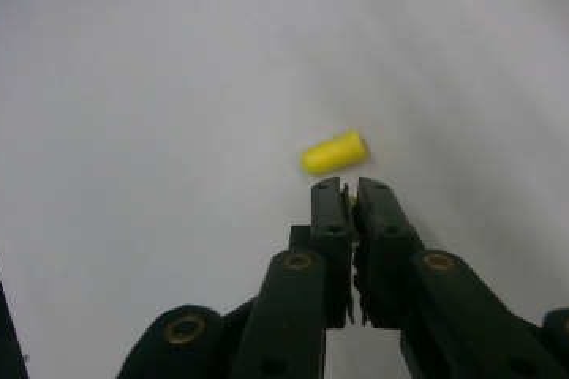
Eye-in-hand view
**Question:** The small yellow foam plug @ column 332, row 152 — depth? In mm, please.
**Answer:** roughly 131 mm

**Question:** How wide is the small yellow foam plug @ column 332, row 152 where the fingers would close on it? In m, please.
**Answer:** roughly 0.011 m

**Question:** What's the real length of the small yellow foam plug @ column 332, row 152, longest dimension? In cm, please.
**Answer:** roughly 2.5 cm

